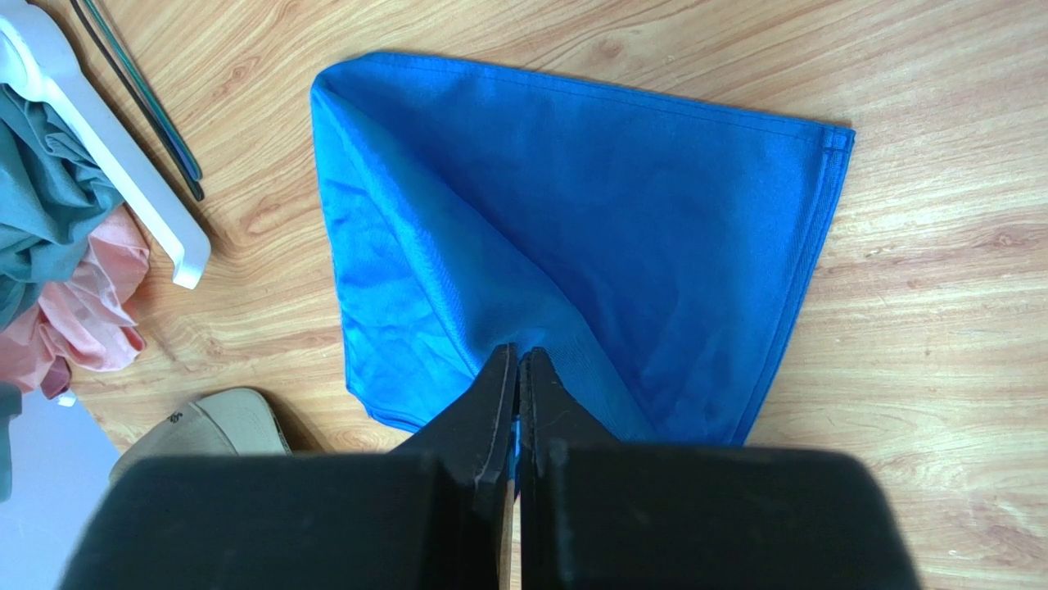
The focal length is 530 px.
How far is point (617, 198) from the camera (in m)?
0.236
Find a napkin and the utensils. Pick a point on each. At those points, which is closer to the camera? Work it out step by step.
Napkin: pixel (639, 233), depth ~ 23.8 cm
Utensils: pixel (135, 93), depth ~ 35.6 cm
Compare the depths: 23.8 < 35.6
Closer to the camera: napkin
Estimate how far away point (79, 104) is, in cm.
35.9
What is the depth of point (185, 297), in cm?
46.2
